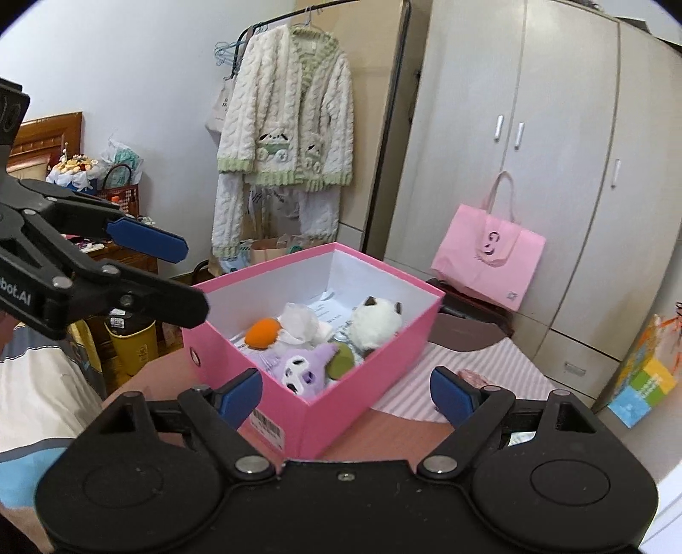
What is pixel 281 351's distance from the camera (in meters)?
0.39

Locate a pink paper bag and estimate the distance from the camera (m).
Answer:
[490, 262], 0.909 m

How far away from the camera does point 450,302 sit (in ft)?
3.19

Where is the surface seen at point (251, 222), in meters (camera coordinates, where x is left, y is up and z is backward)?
(0.498, 0.420, -1.616)

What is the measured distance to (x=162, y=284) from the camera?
11.6 cm

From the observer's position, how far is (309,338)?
0.39m

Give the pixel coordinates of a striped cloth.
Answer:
(433,362)

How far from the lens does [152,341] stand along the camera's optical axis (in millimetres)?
1103

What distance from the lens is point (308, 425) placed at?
24.1cm

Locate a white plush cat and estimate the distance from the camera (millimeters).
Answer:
(375, 322), 432 millimeters

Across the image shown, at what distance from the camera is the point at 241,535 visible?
37mm

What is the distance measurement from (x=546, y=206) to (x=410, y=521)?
1.09 metres

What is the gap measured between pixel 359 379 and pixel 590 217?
0.98 meters

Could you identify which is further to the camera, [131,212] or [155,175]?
[155,175]

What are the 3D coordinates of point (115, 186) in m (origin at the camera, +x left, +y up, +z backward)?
(0.991, 0.500, -1.048)

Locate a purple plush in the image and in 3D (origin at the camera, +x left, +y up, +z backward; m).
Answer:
[309,369], at (0.040, -0.077, -0.357)

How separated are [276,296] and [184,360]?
0.534 ft

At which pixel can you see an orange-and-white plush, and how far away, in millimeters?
[264, 333], 414 millimeters

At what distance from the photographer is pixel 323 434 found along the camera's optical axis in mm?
281

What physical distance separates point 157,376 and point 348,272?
0.34m

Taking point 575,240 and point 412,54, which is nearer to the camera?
point 575,240

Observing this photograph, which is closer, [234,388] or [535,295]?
[234,388]
